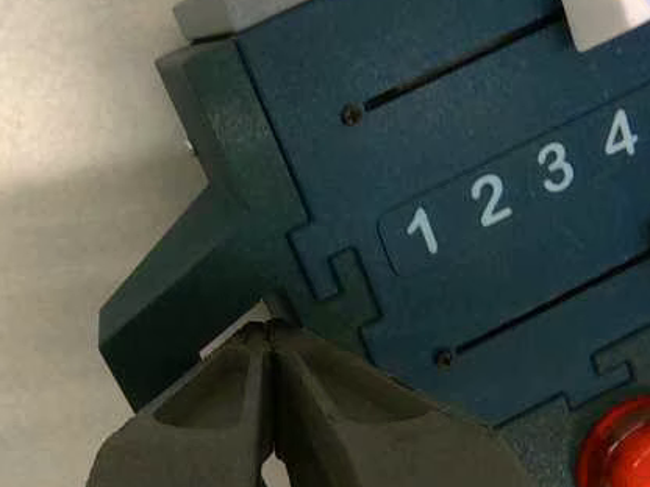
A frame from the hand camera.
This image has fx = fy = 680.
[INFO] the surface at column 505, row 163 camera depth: 0.135 metres
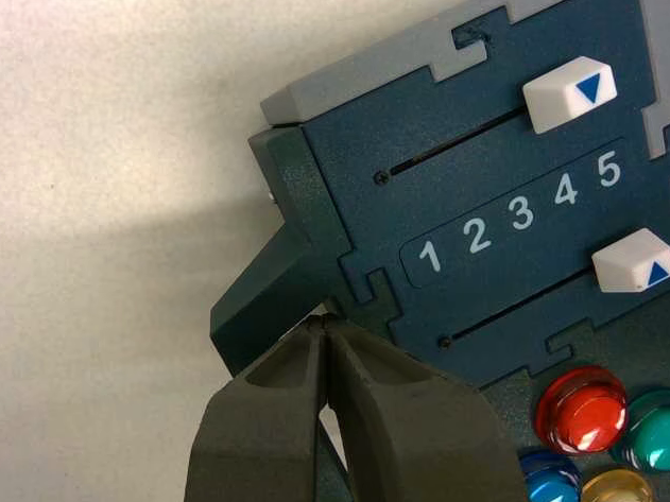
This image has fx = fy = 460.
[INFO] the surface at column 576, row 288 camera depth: 0.148 metres
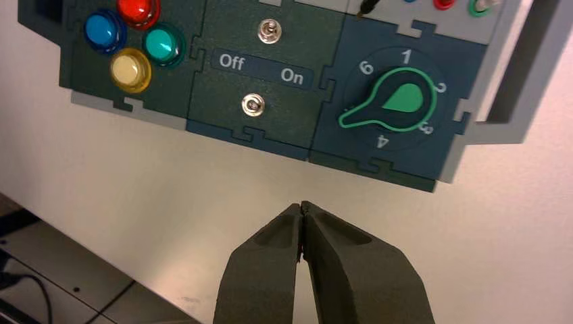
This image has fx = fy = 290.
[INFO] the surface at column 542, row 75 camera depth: 0.194 metres
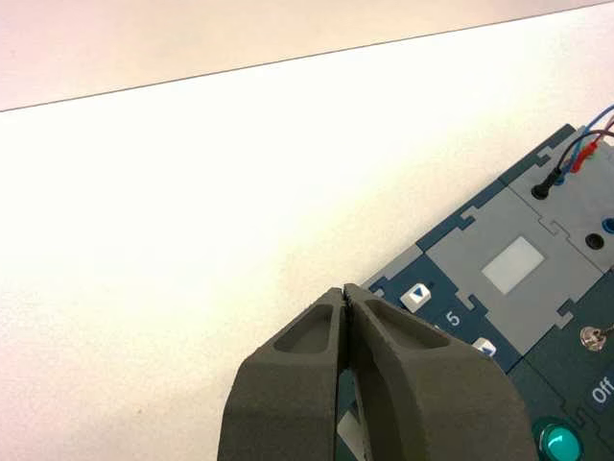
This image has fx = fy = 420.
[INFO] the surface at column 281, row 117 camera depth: 0.377 metres
